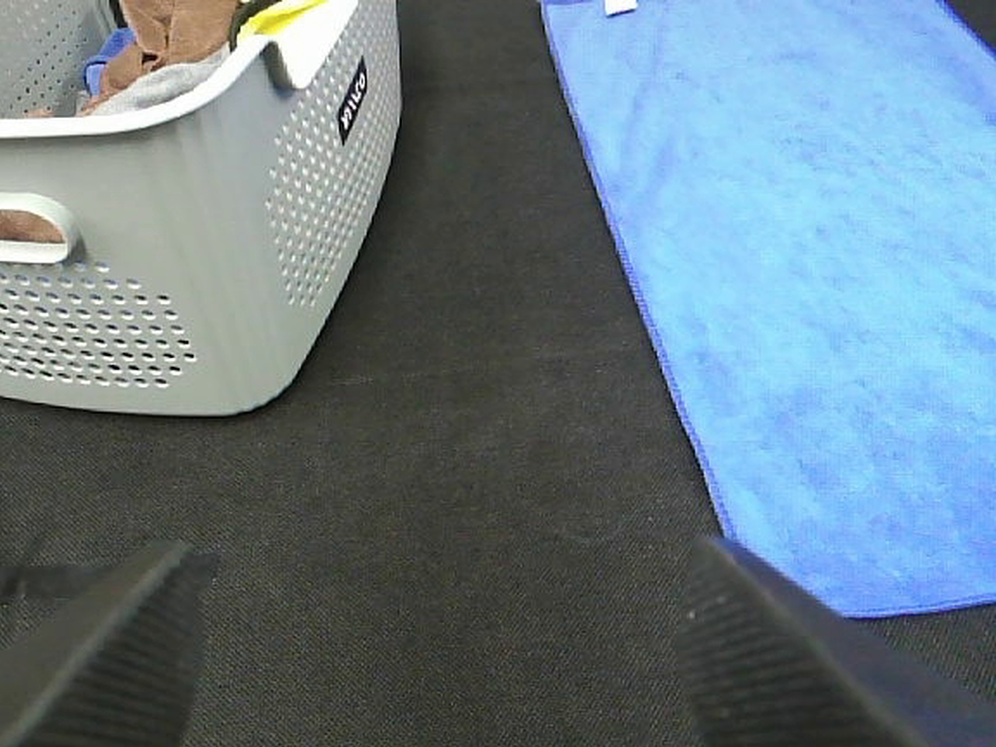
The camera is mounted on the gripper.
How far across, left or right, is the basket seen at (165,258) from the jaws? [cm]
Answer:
Something like 11.6 centimetres to the left.
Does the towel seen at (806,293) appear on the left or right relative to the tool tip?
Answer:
Right.
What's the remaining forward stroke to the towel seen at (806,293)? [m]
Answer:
Still 0.380 metres.
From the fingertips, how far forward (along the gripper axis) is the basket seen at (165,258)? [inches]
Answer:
Still 10.6 inches.
